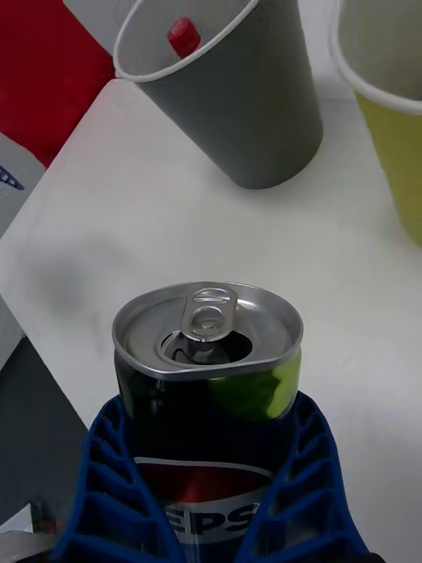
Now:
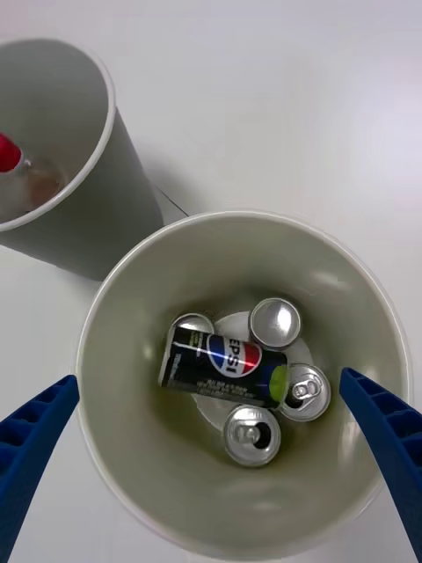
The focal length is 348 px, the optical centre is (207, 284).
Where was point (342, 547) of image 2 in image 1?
out of view
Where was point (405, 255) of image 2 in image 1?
out of view
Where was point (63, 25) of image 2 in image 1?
hidden
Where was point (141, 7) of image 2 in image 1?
out of view
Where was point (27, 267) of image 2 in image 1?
[196, 205]
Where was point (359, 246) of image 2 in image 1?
out of view
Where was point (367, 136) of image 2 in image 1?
out of view
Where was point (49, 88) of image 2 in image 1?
out of view
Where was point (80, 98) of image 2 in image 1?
out of view
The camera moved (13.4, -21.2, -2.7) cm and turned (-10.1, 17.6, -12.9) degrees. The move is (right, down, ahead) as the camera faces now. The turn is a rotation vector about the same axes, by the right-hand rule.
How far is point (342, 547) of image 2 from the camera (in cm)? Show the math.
In image 1: out of view, so can't triangulate
Depth ~ 36.6 cm
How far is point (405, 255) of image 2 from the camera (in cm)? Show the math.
In image 1: out of view, so can't triangulate
Depth ~ 43.4 cm
